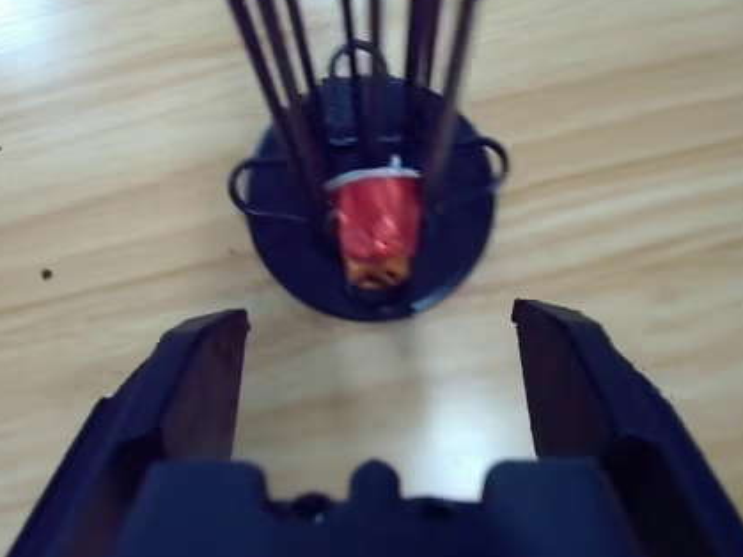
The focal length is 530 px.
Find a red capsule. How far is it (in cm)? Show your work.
Position in the image: (376, 226)
Edge pixels: (336, 233), (421, 217)
Size in pixels = sqrt((421 - 336)**2 + (233 - 217)**2) = 86 px
Real size ~ 3.1 cm
Depth = focal length * real size / size in pixels = 530 * 3.1 / 86 = 19.1 cm
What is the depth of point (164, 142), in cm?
24.0
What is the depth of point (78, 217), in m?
0.236
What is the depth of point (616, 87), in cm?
24.2
